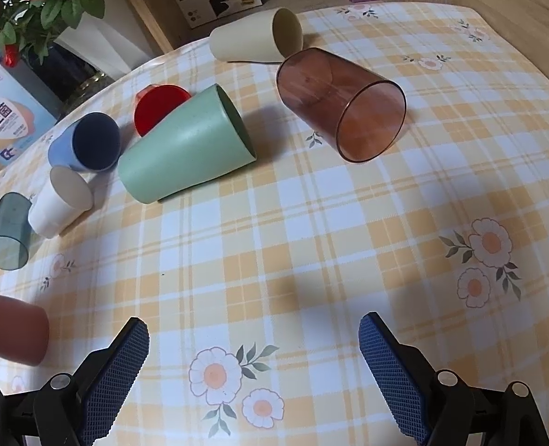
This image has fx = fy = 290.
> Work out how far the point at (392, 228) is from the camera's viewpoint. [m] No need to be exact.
0.19 m, roughly.
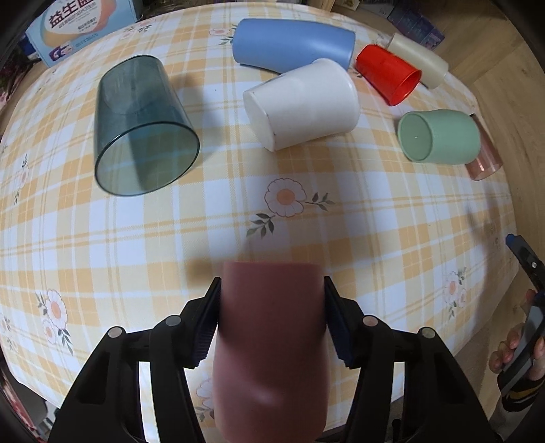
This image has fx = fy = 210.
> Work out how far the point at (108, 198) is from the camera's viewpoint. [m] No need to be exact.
0.13 m, roughly.
